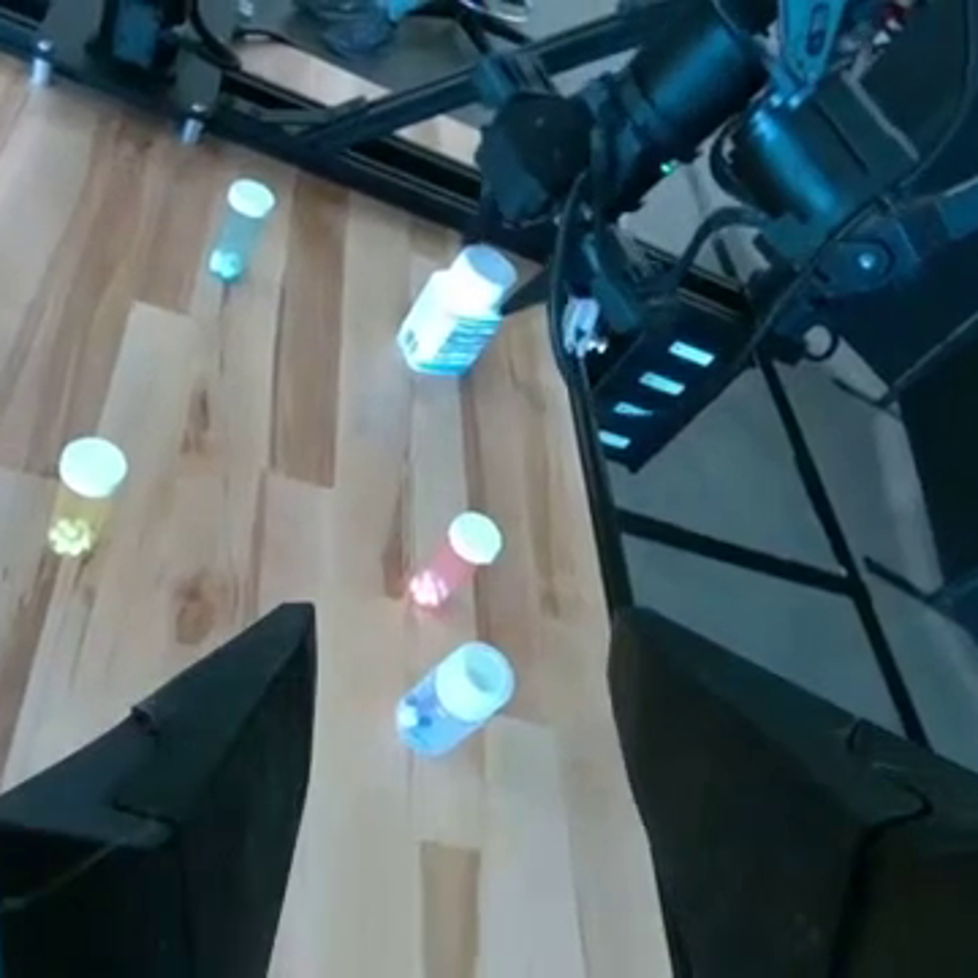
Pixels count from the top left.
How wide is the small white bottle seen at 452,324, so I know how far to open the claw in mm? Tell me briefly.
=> Looks like 55 mm.
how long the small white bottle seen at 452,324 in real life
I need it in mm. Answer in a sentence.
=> I'd say 89 mm.
